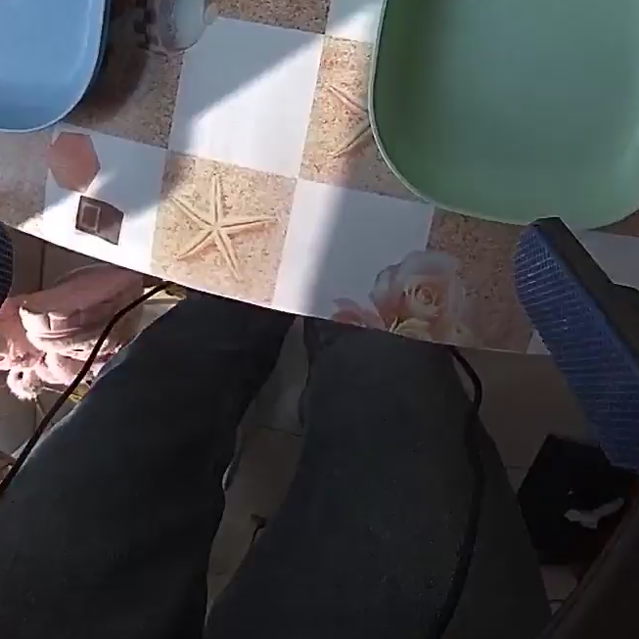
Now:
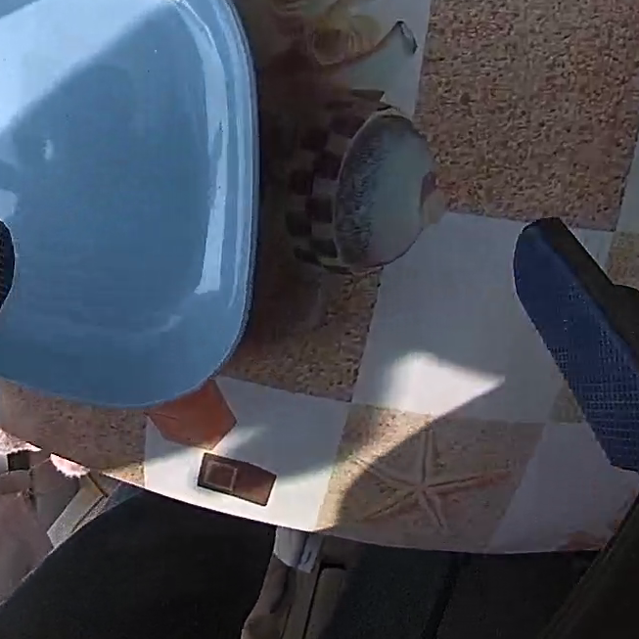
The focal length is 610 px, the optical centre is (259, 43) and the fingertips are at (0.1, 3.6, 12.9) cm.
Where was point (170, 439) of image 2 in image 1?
[61, 186]
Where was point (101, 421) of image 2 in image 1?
[20, 177]
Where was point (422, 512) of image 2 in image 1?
[218, 253]
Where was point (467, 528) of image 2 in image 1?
[253, 276]
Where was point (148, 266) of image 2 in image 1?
[52, 51]
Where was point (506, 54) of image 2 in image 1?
out of view
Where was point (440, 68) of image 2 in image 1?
out of view
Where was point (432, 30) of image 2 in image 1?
out of view
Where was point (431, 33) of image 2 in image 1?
out of view
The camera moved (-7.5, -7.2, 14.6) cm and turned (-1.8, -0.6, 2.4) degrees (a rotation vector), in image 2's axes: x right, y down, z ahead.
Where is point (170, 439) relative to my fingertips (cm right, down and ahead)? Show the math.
Match in image 1: (61, 186)
Lens distortion: too large to triangulate
Estimated depth: about 19.6 cm
Right of the camera: about -3.4 cm
Down from the camera: about 15.2 cm
Offset = (right, down, depth) - fingertips = (-3.4, 15.2, 19.6) - (0.1, 3.6, 12.9) = (-3.5, 11.6, 6.7) cm
Is that point where the fingertips would close? no
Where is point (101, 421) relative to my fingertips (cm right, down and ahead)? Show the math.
Match in image 1: (20, 177)
Lens distortion: too large to triangulate
Estimated depth: about 20.3 cm
Right of the camera: about -6.3 cm
Down from the camera: about 15.0 cm
Offset = (right, down, depth) - fingertips = (-6.3, 15.0, 20.3) - (0.1, 3.6, 12.9) = (-6.4, 11.4, 7.4) cm
Is that point where the fingertips would close? no
